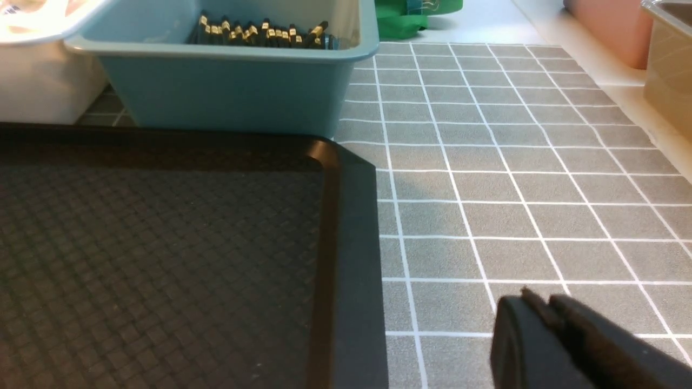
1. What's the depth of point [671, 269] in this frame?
That's 12.3 inches.
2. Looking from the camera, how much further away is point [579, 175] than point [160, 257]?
By about 3.4 inches.
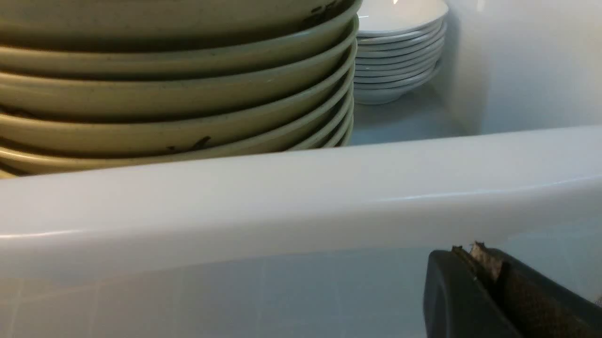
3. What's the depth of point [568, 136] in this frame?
That's 5.3 inches.
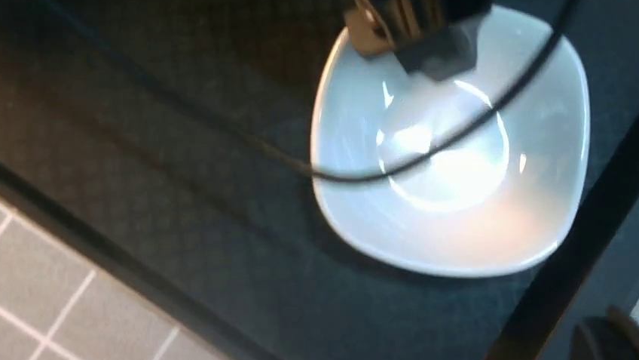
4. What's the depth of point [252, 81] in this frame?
That's 13.4 inches.
